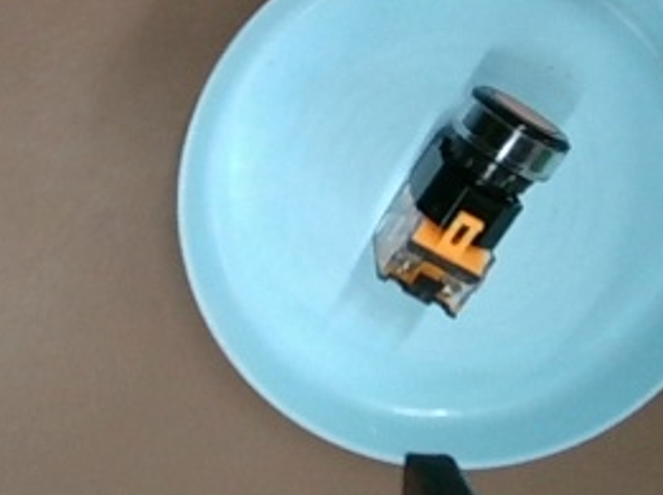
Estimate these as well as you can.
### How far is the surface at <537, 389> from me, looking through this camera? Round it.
37 cm

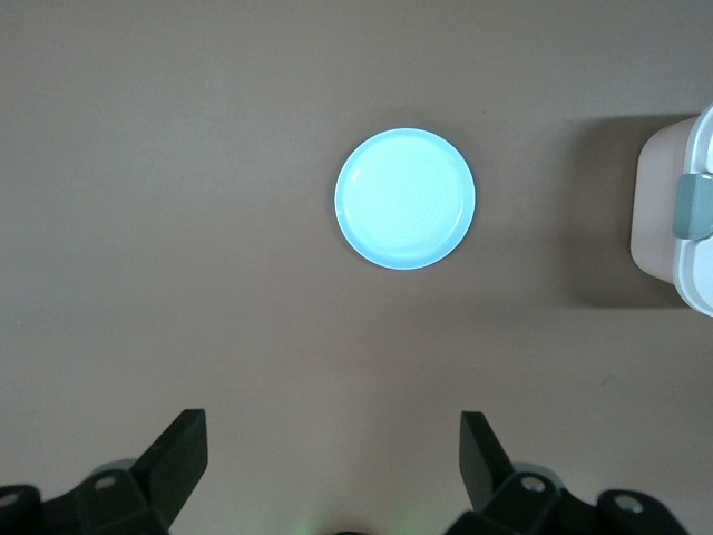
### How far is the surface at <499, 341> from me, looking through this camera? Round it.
62 cm

